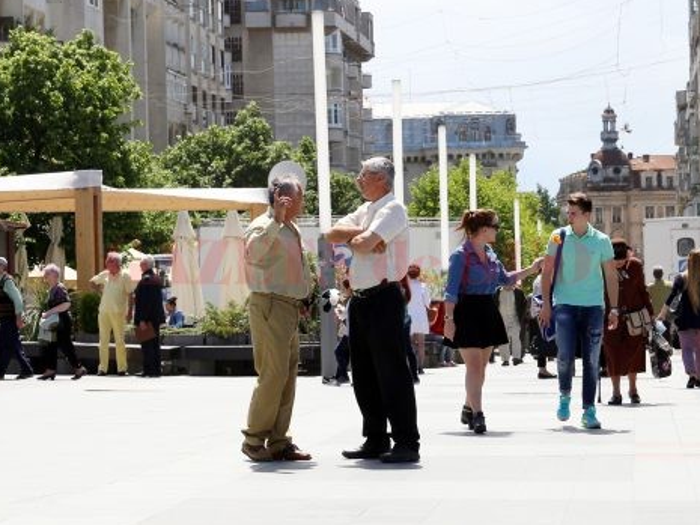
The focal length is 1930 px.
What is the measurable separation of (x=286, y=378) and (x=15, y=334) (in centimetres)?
1426

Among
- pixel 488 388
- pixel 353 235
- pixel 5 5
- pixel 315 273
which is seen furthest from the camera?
pixel 5 5

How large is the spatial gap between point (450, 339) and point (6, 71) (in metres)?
45.5

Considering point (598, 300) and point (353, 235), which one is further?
point (598, 300)

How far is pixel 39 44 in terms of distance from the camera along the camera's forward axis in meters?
58.3

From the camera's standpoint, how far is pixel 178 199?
1254 inches

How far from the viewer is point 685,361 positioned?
2095cm

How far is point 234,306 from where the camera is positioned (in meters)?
27.7

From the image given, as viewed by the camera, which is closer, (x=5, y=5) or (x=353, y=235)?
(x=353, y=235)

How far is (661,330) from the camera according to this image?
20.1 metres

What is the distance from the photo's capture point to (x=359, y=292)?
11.8 m

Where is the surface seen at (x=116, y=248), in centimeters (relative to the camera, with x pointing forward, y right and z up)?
(6111, -738, 43)

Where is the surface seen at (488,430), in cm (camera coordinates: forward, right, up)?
(1387, 99, -121)

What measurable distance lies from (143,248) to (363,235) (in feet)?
191

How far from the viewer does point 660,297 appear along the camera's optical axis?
3146 centimetres

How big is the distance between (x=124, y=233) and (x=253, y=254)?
166 ft

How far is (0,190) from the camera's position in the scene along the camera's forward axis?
2861 centimetres

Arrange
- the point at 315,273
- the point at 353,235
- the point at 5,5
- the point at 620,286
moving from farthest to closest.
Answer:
the point at 5,5 > the point at 315,273 > the point at 620,286 > the point at 353,235

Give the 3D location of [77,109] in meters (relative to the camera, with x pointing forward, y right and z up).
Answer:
(58.26, -8.21, 4.63)

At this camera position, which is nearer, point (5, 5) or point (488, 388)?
point (488, 388)

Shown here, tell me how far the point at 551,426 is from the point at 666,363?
18.8 feet

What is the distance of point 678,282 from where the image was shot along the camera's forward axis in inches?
827

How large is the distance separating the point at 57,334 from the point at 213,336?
2.87 meters
